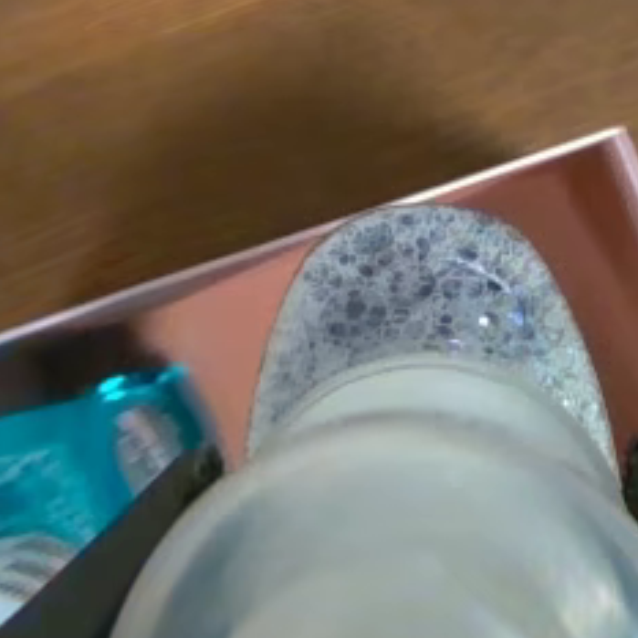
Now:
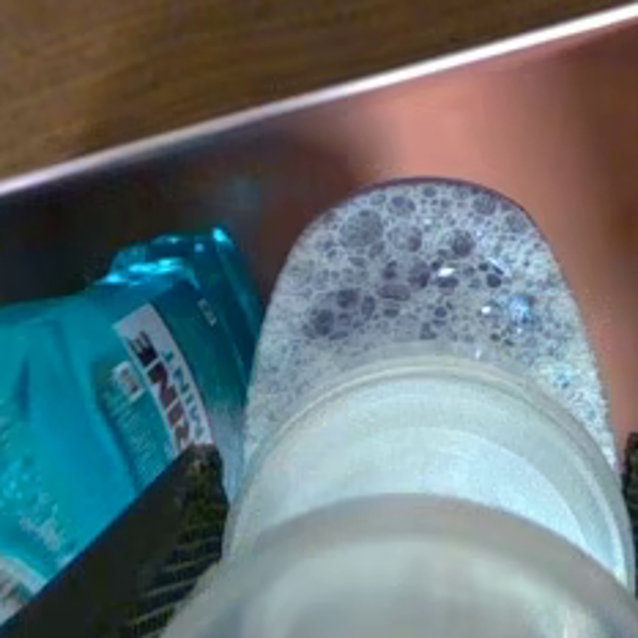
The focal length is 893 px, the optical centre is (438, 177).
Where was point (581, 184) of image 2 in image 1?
hidden
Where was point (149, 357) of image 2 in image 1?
[138, 442]
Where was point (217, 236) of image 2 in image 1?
[176, 370]
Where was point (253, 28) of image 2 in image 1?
[202, 209]
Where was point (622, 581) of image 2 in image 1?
moved
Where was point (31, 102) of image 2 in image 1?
[27, 275]
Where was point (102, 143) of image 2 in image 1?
[84, 304]
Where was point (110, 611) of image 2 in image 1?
on the gripper
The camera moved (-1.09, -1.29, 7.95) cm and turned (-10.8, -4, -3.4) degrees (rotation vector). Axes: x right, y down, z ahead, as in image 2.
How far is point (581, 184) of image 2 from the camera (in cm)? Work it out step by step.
In image 1: hidden, so can't triangulate
Depth by eye: about 24.9 cm
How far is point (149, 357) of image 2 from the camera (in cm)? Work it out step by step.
In image 1: (138, 442)
Lens distortion: small
Corrected for the turn = (138, 442) rotated by (10.8, 4, 3.4) degrees = (206, 248)
Shift in y = 248 - 357 = -109 px
Pixels from centre = 248 - 177 = 71 px
Depth = (focal length * move down - pixels from centre * move ahead) / shift = (893 * (-1.29) - 71 * 7.95) / (-109) = (-1151.97 - 564.45) / (-109) = -1716.42 / (-109) = 15.7 cm
